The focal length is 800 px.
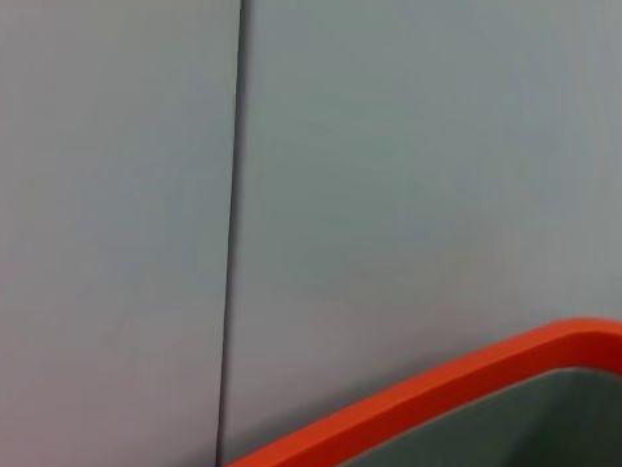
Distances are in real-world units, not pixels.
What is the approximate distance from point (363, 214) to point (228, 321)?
6.5cm

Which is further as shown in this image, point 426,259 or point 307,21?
point 426,259

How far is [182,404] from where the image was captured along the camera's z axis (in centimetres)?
31.2

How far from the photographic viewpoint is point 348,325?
343 millimetres

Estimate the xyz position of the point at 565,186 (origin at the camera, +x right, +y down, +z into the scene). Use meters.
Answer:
(0.117, -0.022, 0.374)

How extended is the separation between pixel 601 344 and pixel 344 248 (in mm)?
143

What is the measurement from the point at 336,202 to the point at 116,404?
0.357ft

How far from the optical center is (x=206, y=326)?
29.4 cm

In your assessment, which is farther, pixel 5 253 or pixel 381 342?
pixel 381 342

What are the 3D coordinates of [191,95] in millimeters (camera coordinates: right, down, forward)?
(-35, -40, 235)

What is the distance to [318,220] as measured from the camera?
0.29 m

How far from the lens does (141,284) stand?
26.5cm

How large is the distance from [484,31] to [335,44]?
6.4cm

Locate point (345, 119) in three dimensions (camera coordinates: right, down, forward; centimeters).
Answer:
(1.2, -3.9, 27.2)

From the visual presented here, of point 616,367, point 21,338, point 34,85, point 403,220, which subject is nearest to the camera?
point 34,85

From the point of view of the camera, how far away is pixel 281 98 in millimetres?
252

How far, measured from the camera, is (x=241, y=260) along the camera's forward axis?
0.931ft

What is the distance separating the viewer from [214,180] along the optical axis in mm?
256

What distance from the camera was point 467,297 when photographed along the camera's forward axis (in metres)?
0.38

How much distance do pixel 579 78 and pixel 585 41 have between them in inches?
0.66

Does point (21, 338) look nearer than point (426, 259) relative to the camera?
Yes

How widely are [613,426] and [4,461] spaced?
0.900 feet

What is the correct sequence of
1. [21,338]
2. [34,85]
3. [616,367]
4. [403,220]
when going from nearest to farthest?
[34,85]
[21,338]
[403,220]
[616,367]
